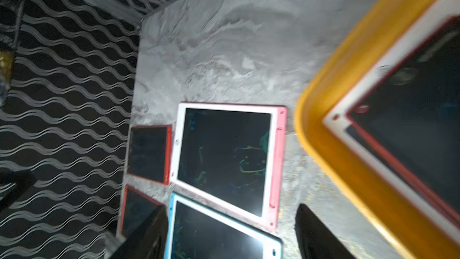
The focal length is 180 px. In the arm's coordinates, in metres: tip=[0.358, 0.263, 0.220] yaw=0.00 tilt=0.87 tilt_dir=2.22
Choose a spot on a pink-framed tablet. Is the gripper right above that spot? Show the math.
Pink-framed tablet: at (228, 142)
Going straight down, the gripper lands at: (318, 175)
Error right in the picture: about -0.162 m
Error up in the picture: about 0.050 m
Picture right, in the arm's axes = (cos(yaw), sin(yaw)) = (cos(0.00), sin(0.00)) = (1.000, 0.000)
Picture up, in the arm's axes = (-sin(yaw), cos(yaw)) = (0.000, 1.000)
Move = error right * picture right + error up * picture up = -0.162 * (1.000, 0.000) + 0.050 * (0.000, 1.000) = (-0.162, 0.050) m
New position = tip + move = (0.358, 0.263) + (-0.162, 0.050) = (0.196, 0.313) m
Distance to move = sqrt((-0.162)^2 + 0.050^2) = 0.170 m
Lined up (within 0.02 m)? 0.170 >= 0.02, so no
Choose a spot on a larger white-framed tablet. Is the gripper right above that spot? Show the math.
Larger white-framed tablet: at (212, 245)
Going straight down, the gripper lands at: (318, 175)
Error right in the picture: about -0.203 m
Error up in the picture: about -0.137 m
Picture right, in the arm's axes = (cos(yaw), sin(yaw)) = (cos(0.00), sin(0.00)) = (1.000, 0.000)
Picture up, in the arm's axes = (-sin(yaw), cos(yaw)) = (0.000, 1.000)
Move = error right * picture right + error up * picture up = -0.203 * (1.000, 0.000) + (-0.137) * (0.000, 1.000) = (-0.203, -0.137) m
New position = tip + move = (0.358, 0.263) + (-0.203, -0.137) = (0.155, 0.126) m
Distance to move = sqrt((-0.203)^2 + (-0.137)^2) = 0.245 m
Lined up (within 0.02 m)? 0.245 >= 0.02, so no
